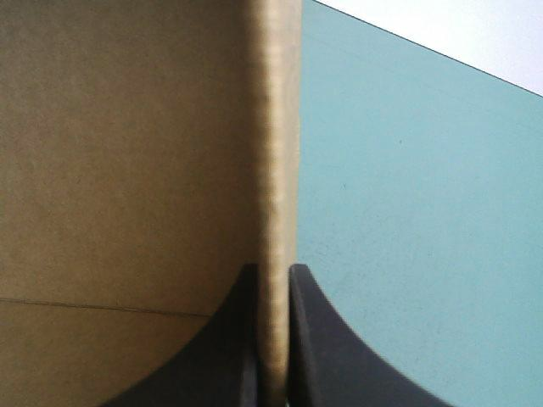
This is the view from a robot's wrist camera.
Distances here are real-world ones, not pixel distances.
What distance is there between the spot at pixel <154, 382> and the spot at pixel <104, 64>? Answer in a sentence.
The segment joining the spot at pixel <154, 382> and the spot at pixel <104, 64> has a length of 0.134 m.

How far does the spot at pixel <154, 382> lie from the point of view of this shot? Answer in a sentence.
The spot at pixel <154, 382> is at a depth of 0.065 m.

What is the distance between the camera and the spot at pixel <168, 67>? Answer in a sentence.
From the viewpoint of this photo, the spot at pixel <168, 67> is 0.162 m away.

need distance the spot at pixel <394, 135> to the spot at pixel <328, 279>
Answer in a sentence.
The 3D distance between the spot at pixel <394, 135> and the spot at pixel <328, 279> comes to 0.178 m.

which one closer to camera, the spot at pixel <189, 187> or the spot at pixel <328, 279>? Answer in a sentence.
Measured from the camera, the closer of the spot at pixel <189, 187> and the spot at pixel <328, 279> is the spot at pixel <189, 187>.

